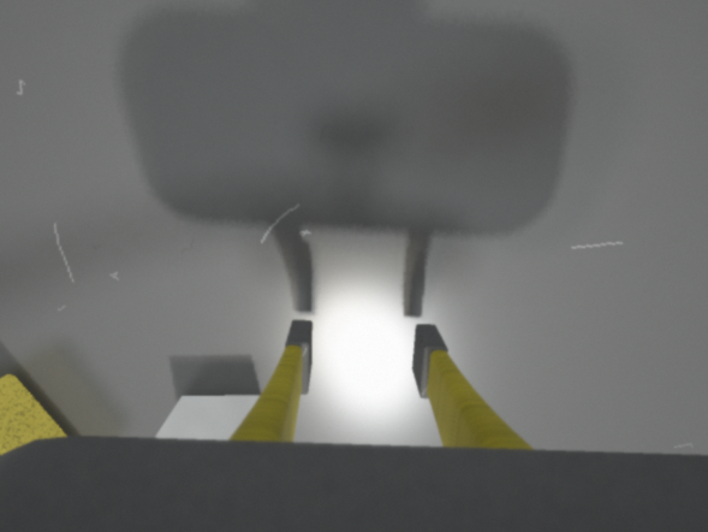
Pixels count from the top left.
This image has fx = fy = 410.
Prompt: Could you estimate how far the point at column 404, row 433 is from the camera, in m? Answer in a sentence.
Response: The point at column 404, row 433 appears at a camera distance of 0.193 m.

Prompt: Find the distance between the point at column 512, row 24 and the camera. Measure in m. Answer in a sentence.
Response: In camera coordinates, the point at column 512, row 24 has a depth of 0.144 m.

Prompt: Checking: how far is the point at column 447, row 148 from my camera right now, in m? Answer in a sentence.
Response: The distance between the lens and the point at column 447, row 148 is 0.156 m.

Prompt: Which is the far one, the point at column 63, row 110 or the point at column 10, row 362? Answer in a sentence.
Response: Given the point at column 63, row 110 and the point at column 10, row 362, the farther one from the lens is the point at column 10, row 362.

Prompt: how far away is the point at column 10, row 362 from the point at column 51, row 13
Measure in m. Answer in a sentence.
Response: Going straight from the point at column 51, row 13 to the point at column 10, row 362 covers 0.146 m.

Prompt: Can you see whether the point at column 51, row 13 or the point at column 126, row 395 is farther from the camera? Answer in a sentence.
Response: Seen from the camera, of the point at column 51, row 13 and the point at column 126, row 395 the further one is the point at column 126, row 395.

